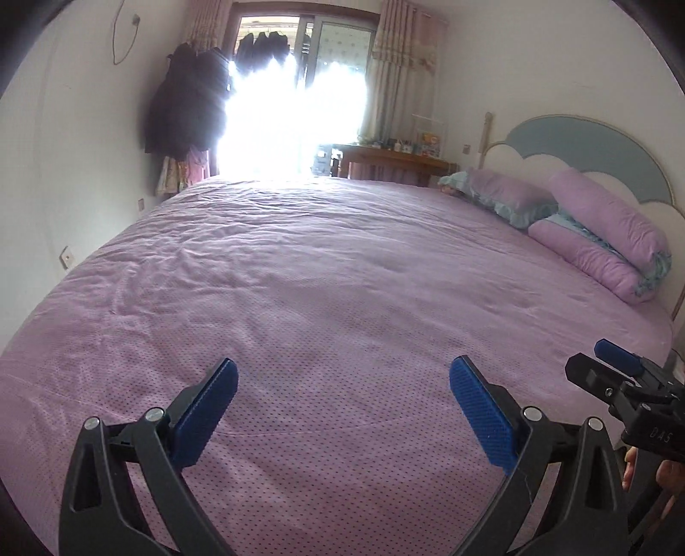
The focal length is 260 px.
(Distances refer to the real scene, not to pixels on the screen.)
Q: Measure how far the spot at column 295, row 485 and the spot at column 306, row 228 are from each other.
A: 52.1 cm.
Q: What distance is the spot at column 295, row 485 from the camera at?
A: 14.1 cm.
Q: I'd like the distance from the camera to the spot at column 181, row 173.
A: 172.2 cm.
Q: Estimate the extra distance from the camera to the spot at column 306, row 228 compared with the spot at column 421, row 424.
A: 39.0 cm.
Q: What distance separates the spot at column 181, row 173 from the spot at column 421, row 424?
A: 232.3 cm.
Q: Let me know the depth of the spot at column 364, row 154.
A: 195.7 cm.
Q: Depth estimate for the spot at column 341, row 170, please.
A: 198.7 cm.
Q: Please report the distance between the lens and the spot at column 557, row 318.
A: 38.2 cm.
